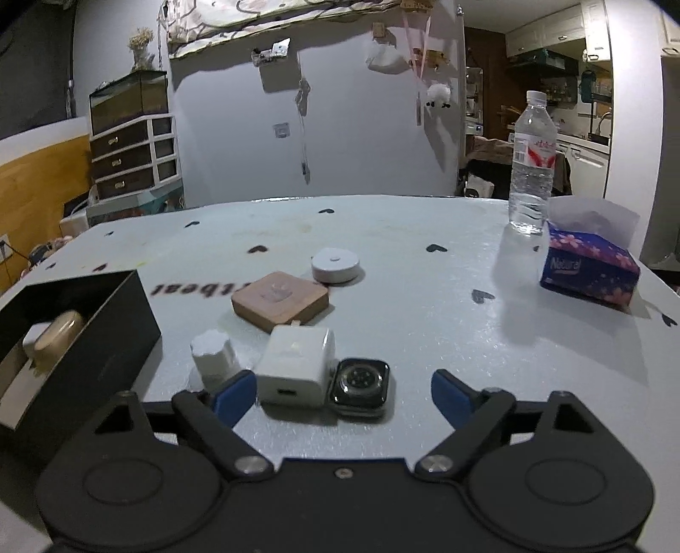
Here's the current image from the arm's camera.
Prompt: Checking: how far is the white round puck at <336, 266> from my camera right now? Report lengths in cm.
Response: It's 31.6 cm away.

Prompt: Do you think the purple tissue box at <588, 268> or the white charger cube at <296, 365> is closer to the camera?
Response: The white charger cube, by the look of it.

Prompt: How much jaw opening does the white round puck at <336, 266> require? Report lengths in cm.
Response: Around 4.9 cm, I'd say.

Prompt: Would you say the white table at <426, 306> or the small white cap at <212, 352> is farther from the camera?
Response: The farther one is the white table.

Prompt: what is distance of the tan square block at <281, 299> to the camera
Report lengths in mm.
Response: Its depth is about 269 mm.

